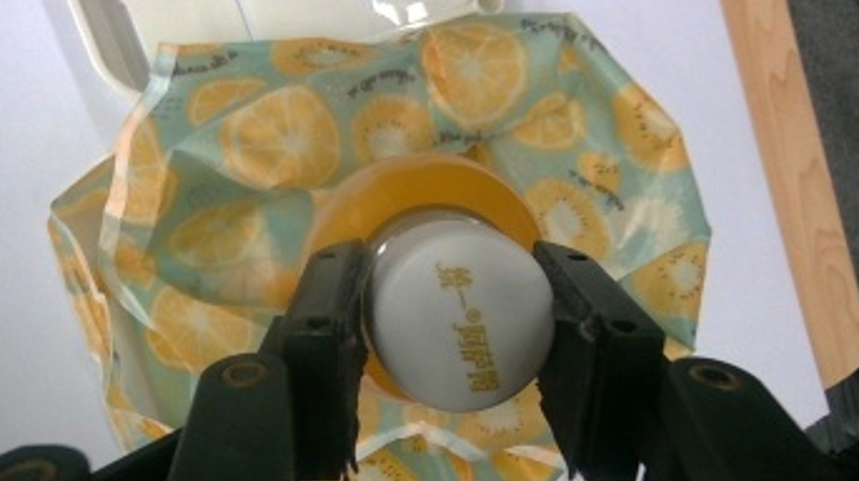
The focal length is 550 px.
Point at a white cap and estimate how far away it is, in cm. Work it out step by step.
Location: (462, 324)
Endpoints: (459, 219), (459, 409)
Size in the image = 409 - 219 = 190 px
Actual size ≈ 3.1 cm
Distance from the camera = focal length × actual size / size in the image = 550 × 3.1 / 190 = 9.0 cm
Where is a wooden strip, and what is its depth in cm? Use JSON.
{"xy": [807, 231], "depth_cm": 39.0}
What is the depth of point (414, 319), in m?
0.088
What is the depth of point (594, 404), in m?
0.078
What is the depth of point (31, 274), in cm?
26.5
